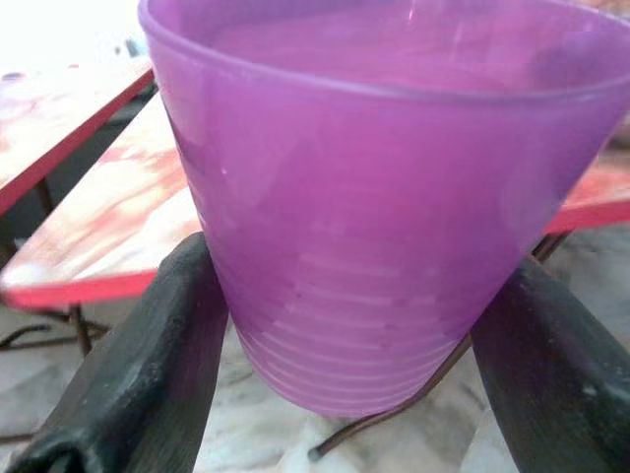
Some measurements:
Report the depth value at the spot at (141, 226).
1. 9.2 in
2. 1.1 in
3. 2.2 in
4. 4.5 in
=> 1
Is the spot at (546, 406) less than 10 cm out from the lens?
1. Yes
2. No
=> 1
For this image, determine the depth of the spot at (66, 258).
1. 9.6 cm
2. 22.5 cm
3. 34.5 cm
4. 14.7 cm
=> 2
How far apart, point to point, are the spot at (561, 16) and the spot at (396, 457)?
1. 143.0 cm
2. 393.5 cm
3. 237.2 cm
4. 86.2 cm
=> 4
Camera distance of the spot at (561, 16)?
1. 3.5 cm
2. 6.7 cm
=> 2
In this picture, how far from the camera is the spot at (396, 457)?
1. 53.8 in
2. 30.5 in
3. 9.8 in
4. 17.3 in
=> 2
